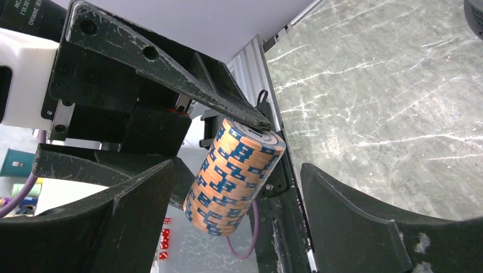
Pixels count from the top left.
[request] How wide do my fingers need to spread to hold the roll @ 233,182?
A: 25 millimeters B: 37 millimeters
[reply] B
[request] How long is the roll @ 233,182, as best you can tell?
A: 21 millimeters B: 47 millimeters C: 69 millimeters D: 32 millimeters
[reply] C
[request] What's the camera depth reading for the roll @ 233,182?
A: 136 millimeters B: 73 millimeters
[reply] A
